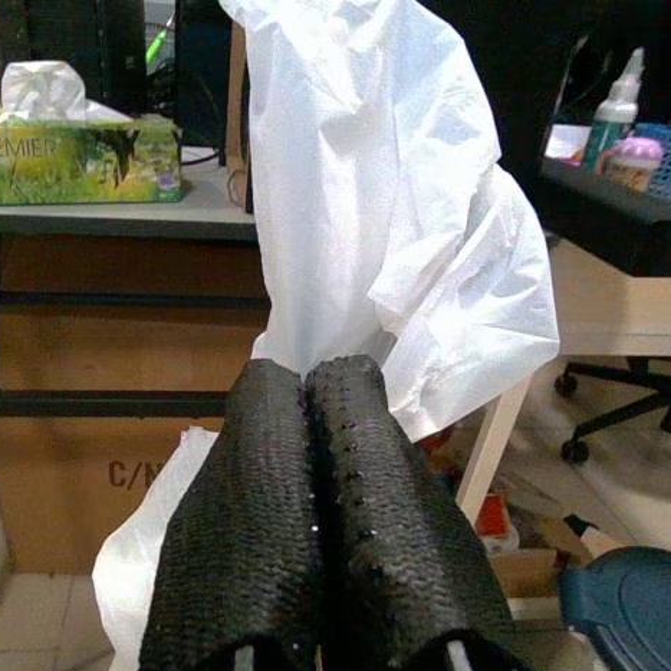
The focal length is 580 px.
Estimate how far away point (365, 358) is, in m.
0.097
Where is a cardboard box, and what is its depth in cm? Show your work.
Location: (15, 161)
Edge pixels: (66, 121), (66, 203)
Apparent size = 203 - 121 = 82 px
Physical size ≈ 6.6 cm
Distance = focal length · physical size / apparent size = 580 · 6.6 / 82 = 46.7 cm
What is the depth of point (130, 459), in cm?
82.8
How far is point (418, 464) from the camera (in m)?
0.067
